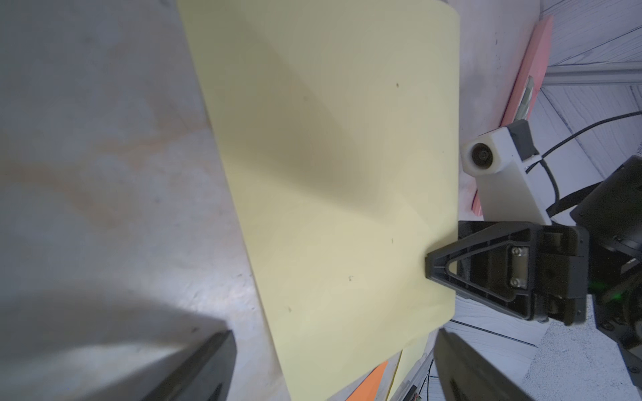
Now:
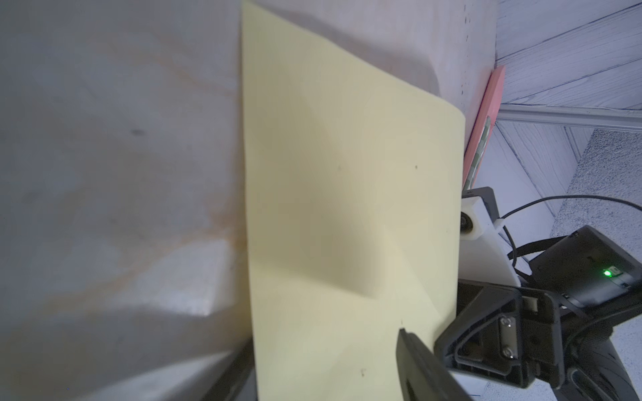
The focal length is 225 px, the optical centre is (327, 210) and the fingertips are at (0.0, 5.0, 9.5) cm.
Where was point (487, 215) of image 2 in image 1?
[512, 146]
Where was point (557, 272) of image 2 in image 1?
[604, 214]
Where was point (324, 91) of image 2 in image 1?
out of view
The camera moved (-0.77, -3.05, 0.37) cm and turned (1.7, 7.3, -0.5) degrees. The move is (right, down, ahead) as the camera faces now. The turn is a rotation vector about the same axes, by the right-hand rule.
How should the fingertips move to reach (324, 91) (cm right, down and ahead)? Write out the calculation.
Match in image 1: out of view, so can't triangulate
Depth ≈ 7.7 cm
Right of the camera ≈ -0.1 cm
Down from the camera ≈ -3.8 cm
Offset = (right, down, depth) − fingertips = (-0.1, -3.8, 7.7) − (0.0, 5.0, 9.5) = (-0.1, -8.8, -1.8) cm
Between the fingers? no
